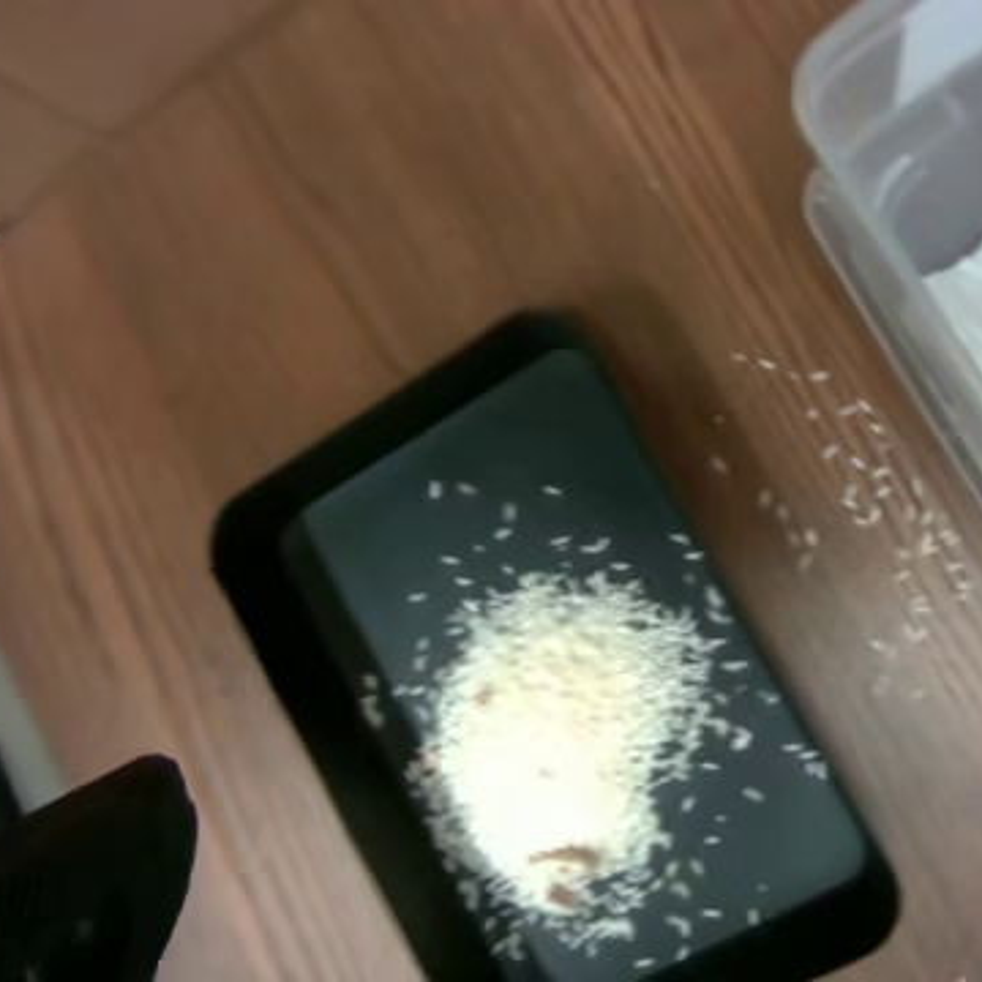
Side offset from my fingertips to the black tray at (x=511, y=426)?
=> That's 47 millimetres left.
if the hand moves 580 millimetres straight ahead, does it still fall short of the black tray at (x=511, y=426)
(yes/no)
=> no
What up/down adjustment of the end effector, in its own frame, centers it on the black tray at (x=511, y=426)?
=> Move 70 millimetres down.
